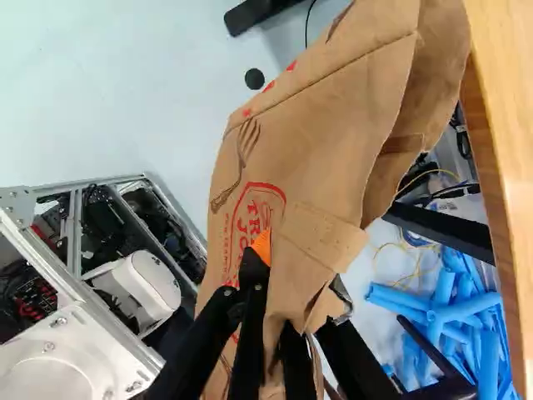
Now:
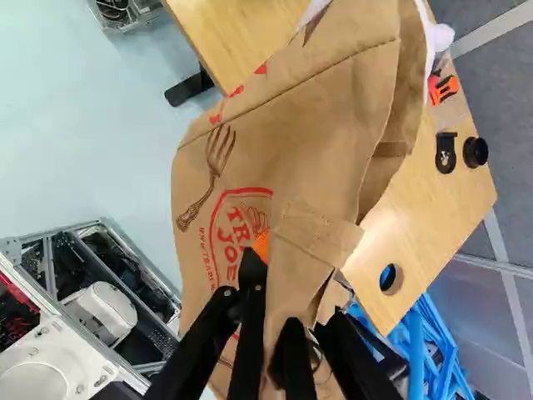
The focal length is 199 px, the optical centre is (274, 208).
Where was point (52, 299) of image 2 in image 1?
[74, 278]
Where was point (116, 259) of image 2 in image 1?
[161, 221]
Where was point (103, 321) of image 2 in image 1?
[142, 301]
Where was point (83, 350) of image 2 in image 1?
[112, 349]
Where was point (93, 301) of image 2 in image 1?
[130, 276]
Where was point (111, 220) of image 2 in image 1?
[156, 176]
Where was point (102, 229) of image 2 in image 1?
[146, 185]
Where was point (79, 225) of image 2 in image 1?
[120, 178]
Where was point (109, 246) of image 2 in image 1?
[154, 205]
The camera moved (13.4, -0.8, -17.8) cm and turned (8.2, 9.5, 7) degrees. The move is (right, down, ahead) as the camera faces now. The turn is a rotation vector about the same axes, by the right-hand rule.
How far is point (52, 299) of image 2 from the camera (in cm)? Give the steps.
Match in image 1: (74, 278)
Lens distortion: too large to triangulate
Estimated depth ≈ 39.7 cm
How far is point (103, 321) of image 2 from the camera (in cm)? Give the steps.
Match in image 1: (142, 301)
Lens distortion: small
Corrected for the turn = (142, 301) rotated by (-8.2, -9.5, -7) degrees = (89, 378)
Parallax in y = 378 − 321 = 57 px
Pixels from centre = 378 − 208 = 170 px
Depth = (focal length × move down − pixels from centre × move ahead) ÷ parallax = (199 × (-0.8) − 170 × (-17.8)) ÷ 57 = (-159.2 − (-3026)) ÷ 57 = 2866.8 ÷ 57 = 50.3 cm
